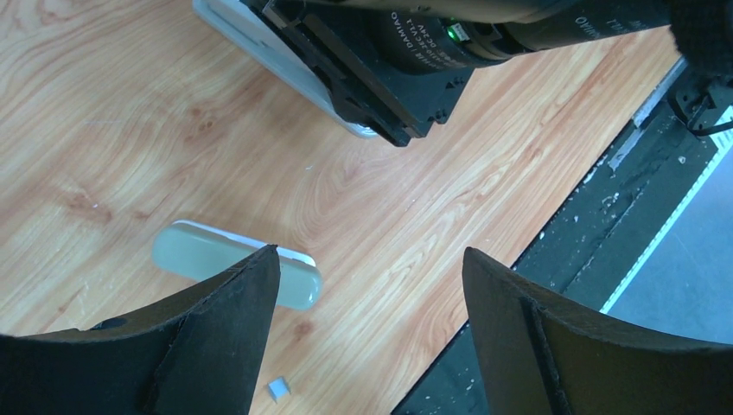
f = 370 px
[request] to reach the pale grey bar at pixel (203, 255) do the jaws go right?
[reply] No.
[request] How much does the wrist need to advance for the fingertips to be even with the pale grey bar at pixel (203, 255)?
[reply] Close to 0.039 meters.
